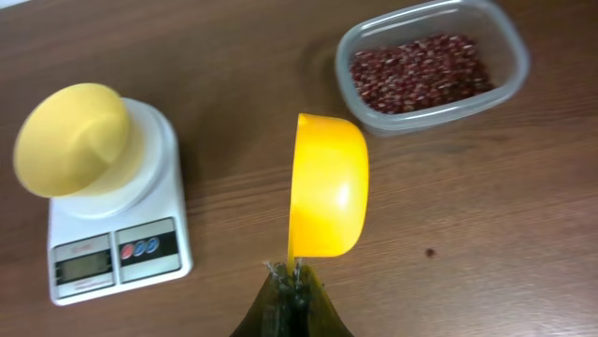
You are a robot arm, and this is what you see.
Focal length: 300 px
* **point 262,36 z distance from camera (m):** 0.409
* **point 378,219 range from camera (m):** 0.311
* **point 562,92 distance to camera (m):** 0.327
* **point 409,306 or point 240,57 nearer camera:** point 409,306
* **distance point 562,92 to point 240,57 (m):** 0.378
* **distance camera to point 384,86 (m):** 0.301
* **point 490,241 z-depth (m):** 0.290
